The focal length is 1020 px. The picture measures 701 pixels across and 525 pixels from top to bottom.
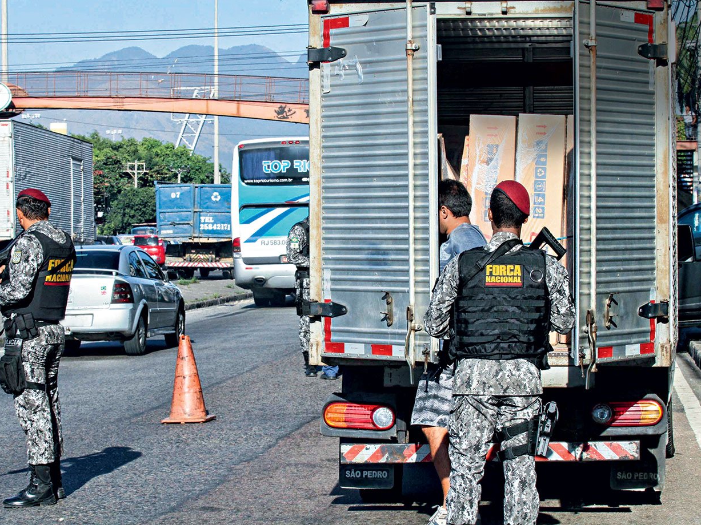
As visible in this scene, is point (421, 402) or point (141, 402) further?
point (141, 402)

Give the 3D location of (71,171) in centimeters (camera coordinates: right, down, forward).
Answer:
(-753, -246, 2755)

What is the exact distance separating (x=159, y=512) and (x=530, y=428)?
2590 millimetres

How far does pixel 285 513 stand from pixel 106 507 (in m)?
1.15

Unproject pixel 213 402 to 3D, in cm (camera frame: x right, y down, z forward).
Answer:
(-140, 143, 1043)

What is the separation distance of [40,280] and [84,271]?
8.21m

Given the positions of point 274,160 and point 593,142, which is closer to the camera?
point 593,142

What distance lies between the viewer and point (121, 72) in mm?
44552

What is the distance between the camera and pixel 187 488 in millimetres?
6796

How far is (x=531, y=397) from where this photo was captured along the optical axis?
4.77 meters

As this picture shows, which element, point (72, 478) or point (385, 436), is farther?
point (72, 478)

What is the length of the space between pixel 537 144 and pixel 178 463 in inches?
139

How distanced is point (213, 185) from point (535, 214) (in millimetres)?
30496

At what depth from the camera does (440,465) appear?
218 inches

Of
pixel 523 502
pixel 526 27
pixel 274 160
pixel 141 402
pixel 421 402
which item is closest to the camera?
pixel 523 502

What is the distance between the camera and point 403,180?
18.2ft

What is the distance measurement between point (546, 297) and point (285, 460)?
345cm

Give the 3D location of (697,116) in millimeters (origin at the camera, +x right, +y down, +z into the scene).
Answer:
(8891, -3757, 26209)

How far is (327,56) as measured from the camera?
571 cm

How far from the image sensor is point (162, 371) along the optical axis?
13.0 meters

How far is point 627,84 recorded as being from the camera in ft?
18.3

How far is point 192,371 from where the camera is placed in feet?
30.5

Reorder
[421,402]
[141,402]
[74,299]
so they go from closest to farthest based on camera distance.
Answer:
[421,402], [141,402], [74,299]
